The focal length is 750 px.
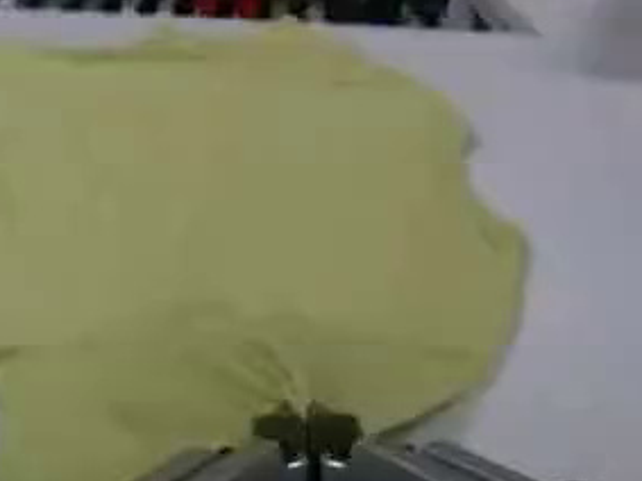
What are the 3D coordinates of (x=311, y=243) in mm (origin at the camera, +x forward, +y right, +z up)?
(390, -5, -2)

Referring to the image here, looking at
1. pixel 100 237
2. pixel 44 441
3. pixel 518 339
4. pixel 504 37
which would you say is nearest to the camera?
pixel 44 441

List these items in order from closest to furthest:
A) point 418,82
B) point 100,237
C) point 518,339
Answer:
point 518,339, point 100,237, point 418,82

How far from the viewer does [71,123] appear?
0.486 m

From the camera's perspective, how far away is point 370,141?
493 millimetres

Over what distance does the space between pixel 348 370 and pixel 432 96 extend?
30.1 centimetres

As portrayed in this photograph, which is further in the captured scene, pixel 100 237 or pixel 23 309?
pixel 100 237

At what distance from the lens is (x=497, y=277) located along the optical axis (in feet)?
1.209

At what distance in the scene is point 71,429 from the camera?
0.868 feet

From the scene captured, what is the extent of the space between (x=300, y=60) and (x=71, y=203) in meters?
0.265

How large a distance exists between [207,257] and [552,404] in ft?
0.572

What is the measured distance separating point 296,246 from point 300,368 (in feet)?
0.315

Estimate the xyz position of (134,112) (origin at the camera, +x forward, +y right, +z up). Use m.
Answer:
(0.507, -0.127, 0.086)

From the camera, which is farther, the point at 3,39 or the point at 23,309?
the point at 3,39

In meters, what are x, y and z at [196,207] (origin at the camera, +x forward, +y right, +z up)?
(0.411, -0.069, 0.018)

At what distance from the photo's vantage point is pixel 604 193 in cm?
46.6

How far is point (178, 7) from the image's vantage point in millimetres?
1481

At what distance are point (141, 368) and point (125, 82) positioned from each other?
313 millimetres

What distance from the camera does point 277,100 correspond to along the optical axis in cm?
54.3

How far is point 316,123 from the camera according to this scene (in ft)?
1.686

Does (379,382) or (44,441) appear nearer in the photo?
(44,441)

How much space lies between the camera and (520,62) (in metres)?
0.666

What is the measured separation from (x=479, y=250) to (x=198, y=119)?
0.726 ft
